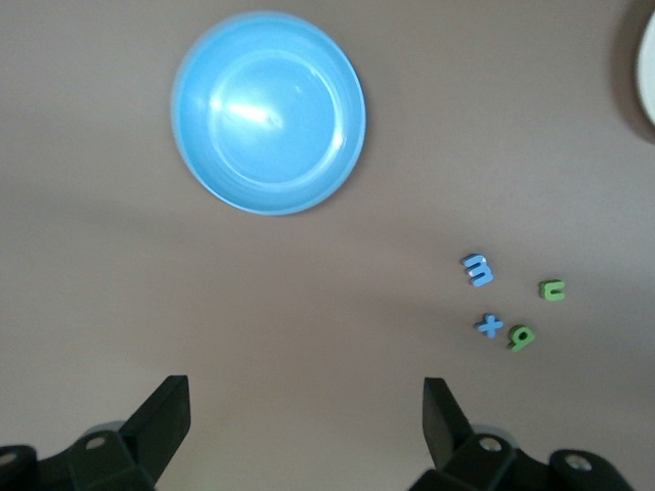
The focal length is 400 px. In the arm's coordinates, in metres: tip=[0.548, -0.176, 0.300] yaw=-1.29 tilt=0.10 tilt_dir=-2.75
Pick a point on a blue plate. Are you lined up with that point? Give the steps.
Blue plate: pixel (269, 112)
Going straight down, the gripper lands at: (319, 253)
Error right in the picture: about -0.049 m
Error up in the picture: about 0.159 m
Picture right, in the arm's axes = (cos(yaw), sin(yaw)) = (cos(-1.29), sin(-1.29)) = (0.277, -0.961)
Picture up, in the arm's axes = (-sin(yaw), cos(yaw)) = (0.961, 0.277)
Move = error right * picture right + error up * picture up = -0.049 * (0.277, -0.961) + 0.159 * (0.961, 0.277) = (0.139, 0.091) m
Target = tip + move = (0.548, -0.176) + (0.139, 0.091) = (0.687, -0.085) m
Length of the move = sqrt(0.139^2 + 0.091^2) = 0.166 m
Lined up (within 0.02 m)? 0.166 >= 0.02, so no
